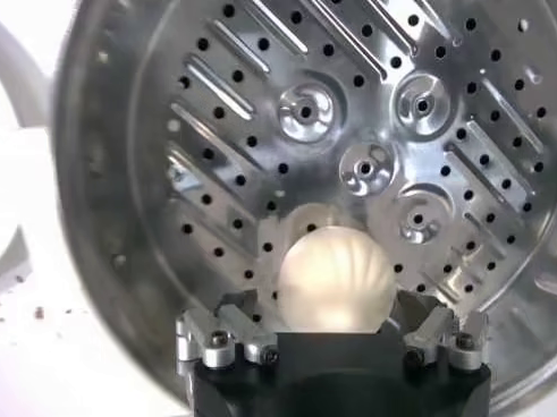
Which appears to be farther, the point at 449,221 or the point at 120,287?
the point at 449,221

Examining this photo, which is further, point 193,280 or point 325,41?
point 193,280

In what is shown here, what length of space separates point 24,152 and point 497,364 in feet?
0.886

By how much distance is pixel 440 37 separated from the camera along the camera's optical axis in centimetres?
21.2

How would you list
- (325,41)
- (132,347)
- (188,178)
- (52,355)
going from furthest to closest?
1. (52,355)
2. (188,178)
3. (325,41)
4. (132,347)

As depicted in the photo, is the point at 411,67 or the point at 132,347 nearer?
the point at 132,347

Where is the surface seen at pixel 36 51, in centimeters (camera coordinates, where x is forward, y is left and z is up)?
(34.3, 21.0, 13.7)

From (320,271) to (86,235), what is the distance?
5.18 inches

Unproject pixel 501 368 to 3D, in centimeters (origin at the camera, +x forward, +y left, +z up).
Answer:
(20.6, -13.2, -9.5)

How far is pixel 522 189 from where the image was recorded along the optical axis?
23.8cm

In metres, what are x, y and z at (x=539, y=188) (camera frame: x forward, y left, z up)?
(0.238, -0.179, 0.014)

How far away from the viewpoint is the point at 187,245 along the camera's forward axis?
24.5 cm

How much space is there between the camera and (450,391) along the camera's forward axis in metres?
0.123

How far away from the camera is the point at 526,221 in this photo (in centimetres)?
24.3

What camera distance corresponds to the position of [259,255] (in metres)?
0.249

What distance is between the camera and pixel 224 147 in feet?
0.750

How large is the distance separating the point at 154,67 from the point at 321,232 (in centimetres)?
13.8

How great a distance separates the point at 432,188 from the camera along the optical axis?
0.235 m

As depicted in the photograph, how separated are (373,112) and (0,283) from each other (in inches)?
16.14

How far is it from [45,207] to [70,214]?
23mm

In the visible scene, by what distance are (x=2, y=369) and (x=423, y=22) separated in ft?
1.740

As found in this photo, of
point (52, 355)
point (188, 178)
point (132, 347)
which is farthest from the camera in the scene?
point (52, 355)

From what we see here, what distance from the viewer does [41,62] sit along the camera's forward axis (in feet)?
1.135
